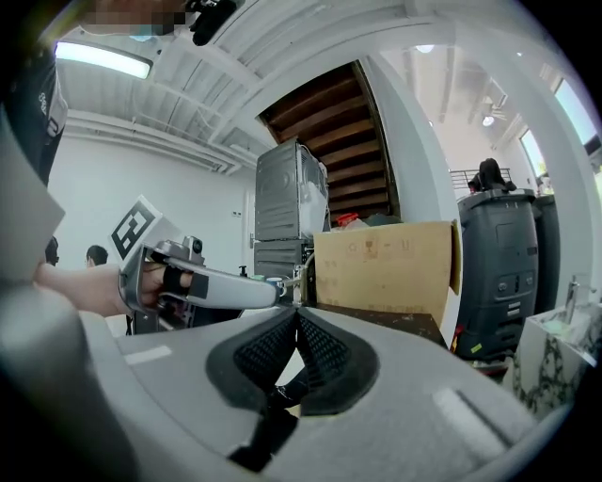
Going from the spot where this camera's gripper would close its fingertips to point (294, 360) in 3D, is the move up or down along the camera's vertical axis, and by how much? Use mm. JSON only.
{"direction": "down", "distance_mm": 209}

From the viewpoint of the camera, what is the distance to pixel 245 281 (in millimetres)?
114

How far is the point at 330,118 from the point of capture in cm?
131.1

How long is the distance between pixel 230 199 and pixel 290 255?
216.4 centimetres

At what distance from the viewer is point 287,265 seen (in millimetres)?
991

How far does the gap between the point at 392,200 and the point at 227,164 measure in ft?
9.025

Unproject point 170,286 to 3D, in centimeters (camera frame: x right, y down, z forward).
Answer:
(-11.3, 4.3, 9.5)

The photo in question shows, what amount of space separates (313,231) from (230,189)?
224.1 cm

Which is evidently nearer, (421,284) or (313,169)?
(421,284)

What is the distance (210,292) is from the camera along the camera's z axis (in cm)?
10.2

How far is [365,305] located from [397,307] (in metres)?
0.116

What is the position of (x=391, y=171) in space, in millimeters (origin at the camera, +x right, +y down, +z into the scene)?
(1479, -1051, 1932)

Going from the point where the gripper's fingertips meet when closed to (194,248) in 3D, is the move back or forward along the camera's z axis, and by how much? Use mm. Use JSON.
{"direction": "forward", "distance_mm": 42}

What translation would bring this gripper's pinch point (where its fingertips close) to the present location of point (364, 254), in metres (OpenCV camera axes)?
(0.237, 0.009, 0.370)

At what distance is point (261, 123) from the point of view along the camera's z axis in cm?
147.7

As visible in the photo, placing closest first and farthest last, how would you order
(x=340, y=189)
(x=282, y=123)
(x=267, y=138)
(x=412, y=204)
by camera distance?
1. (x=412, y=204)
2. (x=282, y=123)
3. (x=267, y=138)
4. (x=340, y=189)

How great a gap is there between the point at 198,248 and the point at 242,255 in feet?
8.887

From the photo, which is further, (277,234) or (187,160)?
(187,160)

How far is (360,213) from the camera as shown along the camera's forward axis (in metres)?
2.397

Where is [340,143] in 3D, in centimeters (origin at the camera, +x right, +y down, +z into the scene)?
(51.1, -118.7, 157.6)

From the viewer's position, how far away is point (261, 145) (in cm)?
205.6

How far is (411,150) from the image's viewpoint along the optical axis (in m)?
0.708

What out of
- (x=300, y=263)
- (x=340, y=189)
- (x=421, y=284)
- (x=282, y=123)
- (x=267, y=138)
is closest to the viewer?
(x=421, y=284)

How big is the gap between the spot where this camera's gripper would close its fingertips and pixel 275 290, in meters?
0.023

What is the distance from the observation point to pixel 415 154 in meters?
0.656

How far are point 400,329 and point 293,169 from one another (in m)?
1.094

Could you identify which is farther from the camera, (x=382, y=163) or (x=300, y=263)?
(x=382, y=163)
